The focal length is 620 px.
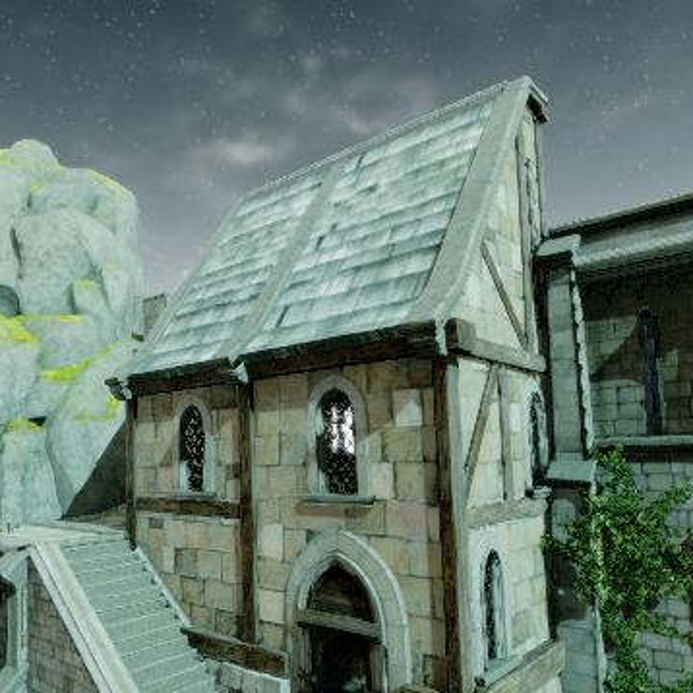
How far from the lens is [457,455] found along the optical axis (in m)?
9.99

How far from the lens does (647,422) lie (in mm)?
12908

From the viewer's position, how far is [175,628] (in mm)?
12484

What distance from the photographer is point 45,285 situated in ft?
72.7

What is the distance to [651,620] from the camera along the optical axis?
1199cm

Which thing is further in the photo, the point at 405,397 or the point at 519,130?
the point at 519,130

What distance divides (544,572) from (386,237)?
24.1 ft

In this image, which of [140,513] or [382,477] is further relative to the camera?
[140,513]

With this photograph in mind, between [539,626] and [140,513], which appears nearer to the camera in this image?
[539,626]

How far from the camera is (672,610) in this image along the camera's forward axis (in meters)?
11.9

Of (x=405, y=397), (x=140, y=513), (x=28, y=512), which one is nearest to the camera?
(x=405, y=397)

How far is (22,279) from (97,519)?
413 inches

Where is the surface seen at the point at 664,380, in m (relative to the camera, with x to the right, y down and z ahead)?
(5.88, 0.72, 12.88)

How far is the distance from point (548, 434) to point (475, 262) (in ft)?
14.4

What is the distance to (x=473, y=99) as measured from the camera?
49.3 ft

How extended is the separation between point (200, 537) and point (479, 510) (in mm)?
6002

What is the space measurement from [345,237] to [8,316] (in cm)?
1548

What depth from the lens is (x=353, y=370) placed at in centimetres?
1114

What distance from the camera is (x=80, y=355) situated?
21.0 m

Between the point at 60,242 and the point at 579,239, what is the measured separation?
58.5 feet

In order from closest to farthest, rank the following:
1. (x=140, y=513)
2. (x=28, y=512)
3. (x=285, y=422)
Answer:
1. (x=285, y=422)
2. (x=140, y=513)
3. (x=28, y=512)

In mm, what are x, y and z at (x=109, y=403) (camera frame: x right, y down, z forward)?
(-8058, 1930, 19895)

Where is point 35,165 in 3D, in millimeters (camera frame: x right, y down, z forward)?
(-13225, -7678, 25269)
